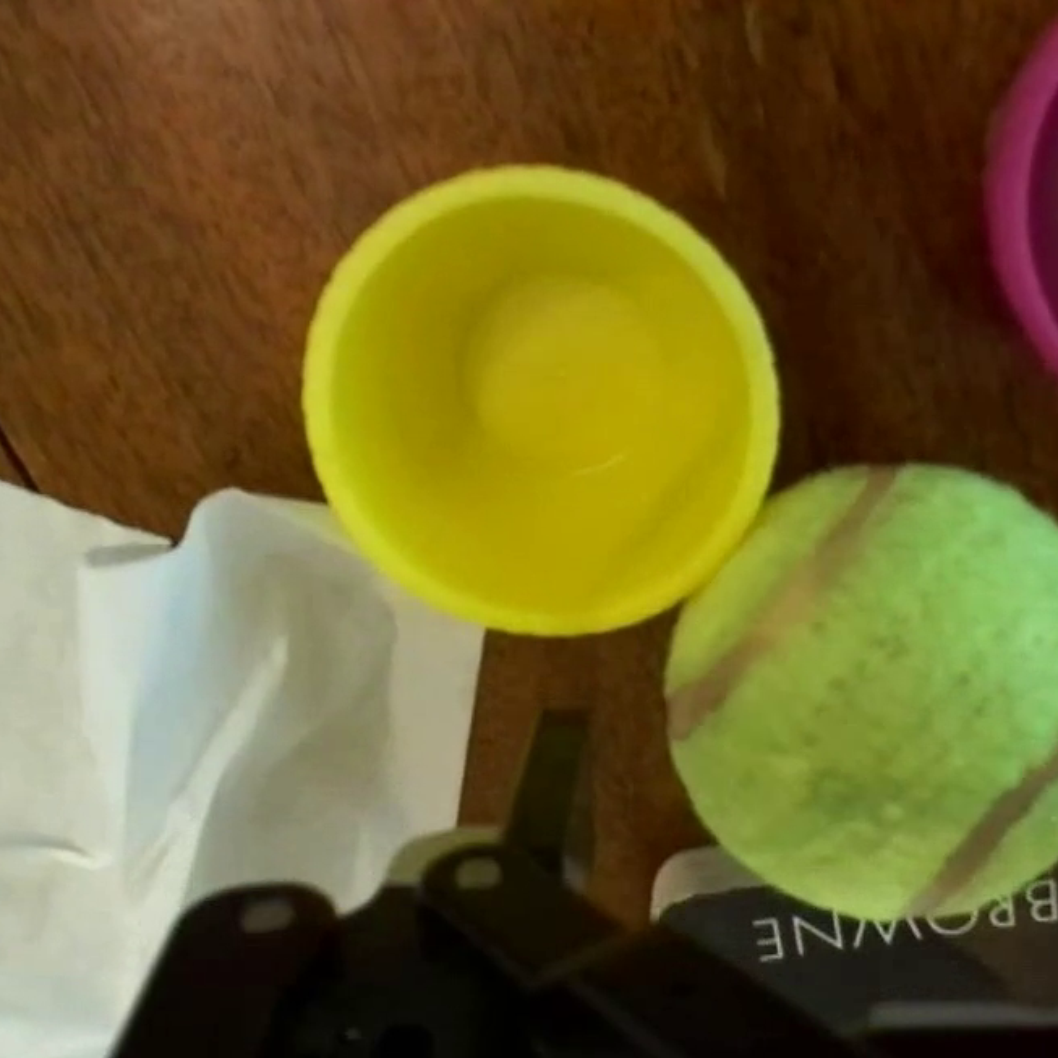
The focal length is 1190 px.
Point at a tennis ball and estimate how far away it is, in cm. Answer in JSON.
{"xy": [900, 697], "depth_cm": 13.8}
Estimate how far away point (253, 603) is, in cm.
16.5
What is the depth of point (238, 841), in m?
0.17
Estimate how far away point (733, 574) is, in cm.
15.5
